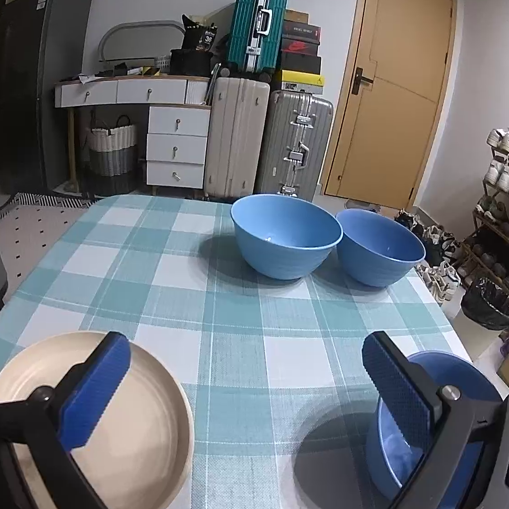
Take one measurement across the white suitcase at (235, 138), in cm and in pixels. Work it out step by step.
Physical size ≈ 28.7 cm
Edge pixels: (208, 134), (261, 142)
Size in pixels = √((261 − 208)² + (142 − 134)²) = 54 px
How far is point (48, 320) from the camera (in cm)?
27.3
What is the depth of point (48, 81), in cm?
113.1
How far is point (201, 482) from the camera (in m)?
0.170
